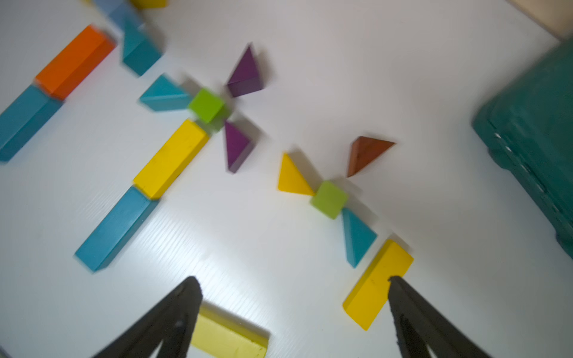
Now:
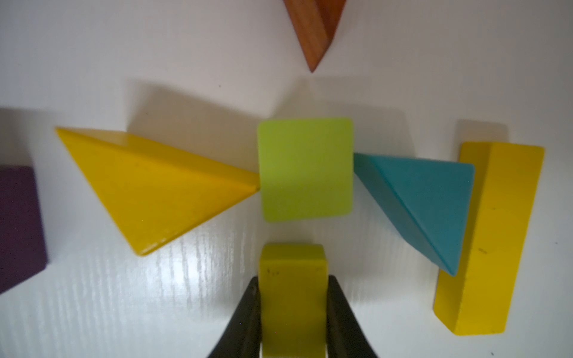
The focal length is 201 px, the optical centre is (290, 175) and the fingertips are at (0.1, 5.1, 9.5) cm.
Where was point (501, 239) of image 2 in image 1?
[381, 284]
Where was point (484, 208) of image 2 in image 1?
[380, 264]
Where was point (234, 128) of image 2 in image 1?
[313, 176]
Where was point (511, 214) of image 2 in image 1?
[390, 276]
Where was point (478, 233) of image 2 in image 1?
[373, 273]
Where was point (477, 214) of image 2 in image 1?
[376, 265]
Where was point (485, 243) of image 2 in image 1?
[375, 279]
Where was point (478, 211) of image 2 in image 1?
[377, 264]
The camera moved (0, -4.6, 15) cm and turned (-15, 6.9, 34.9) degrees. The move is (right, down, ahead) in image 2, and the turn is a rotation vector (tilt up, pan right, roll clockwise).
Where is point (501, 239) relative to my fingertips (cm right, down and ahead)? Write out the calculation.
Match in image 1: (381, 284)
Lens distortion: small
Without the rotation = (381, 284) rotated by (15, -6.9, -34.9) degrees = (375, 168)
Shift in x = 375 - 501 = -126 px
Pixels from centre = 375 - 290 = 85 px
Depth = (focal length × move right - pixels from centre × move ahead) / shift = (201 × 0 - 85 × 15) / (-126) = (0 - 1275) / (-126) = -1275 / (-126) = 10.1 cm
Right of the camera = (x - centre x) × depth / focal length = (501 - 290) × 10.1 / 201 = 10.6 cm
Down from the camera = (y - centre y) × depth / focal length = (239 - 175) × 10.1 / 201 = 3.2 cm
From the fingertips = (right, down, depth) - fingertips = (10.6, 3.2, 10.1) - (0.1, 5.1, 9.5) = (10.5, -1.9, 0.6) cm
Would closing now pinch that exact spot? no
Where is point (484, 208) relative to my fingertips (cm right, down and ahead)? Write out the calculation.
Match in image 1: (380, 264)
Lens distortion: small
Without the rotation = (380, 264) rotated by (15, -6.9, -34.9) degrees = (367, 154)
Shift in x = 367 - 484 = -117 px
Pixels from centre = 367 - 290 = 77 px
Depth = (focal length × move right - pixels from centre × move ahead) / shift = (201 × 0 - 77 × 15) / (-117) = (0 - 1155) / (-117) = -1155 / (-117) = 9.9 cm
Right of the camera = (x - centre x) × depth / focal length = (484 - 290) × 9.9 / 201 = 9.6 cm
Down from the camera = (y - centre y) × depth / focal length = (208 - 175) × 9.9 / 201 = 1.6 cm
From the fingertips = (right, down, depth) - fingertips = (9.6, 1.6, 9.9) - (0.1, 5.1, 9.5) = (9.5, -3.5, 0.4) cm
Would closing now pinch that exact spot? no
